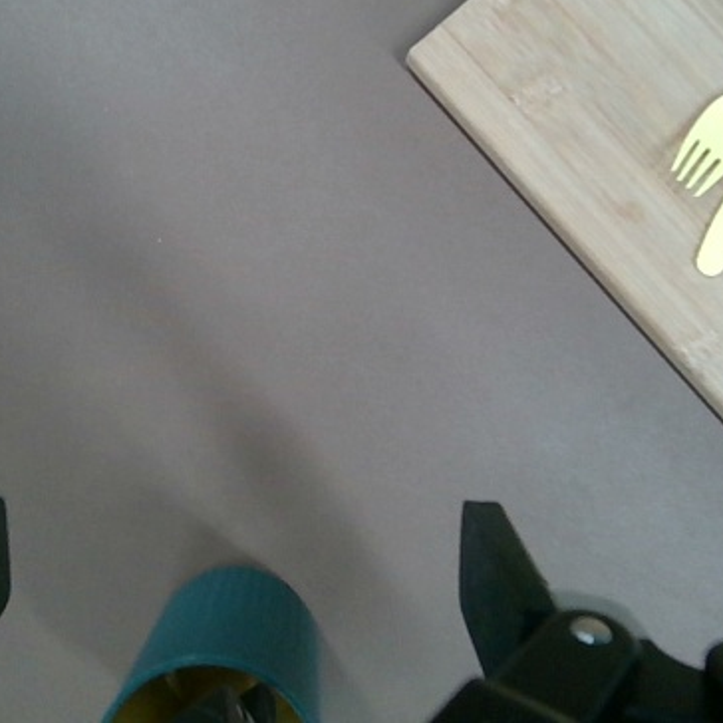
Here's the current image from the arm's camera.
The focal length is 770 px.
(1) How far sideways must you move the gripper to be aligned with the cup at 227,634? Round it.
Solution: 1 cm to the left
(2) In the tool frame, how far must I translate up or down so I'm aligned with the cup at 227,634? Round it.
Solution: 9 cm down
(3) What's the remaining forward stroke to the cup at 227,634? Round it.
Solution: 11 cm
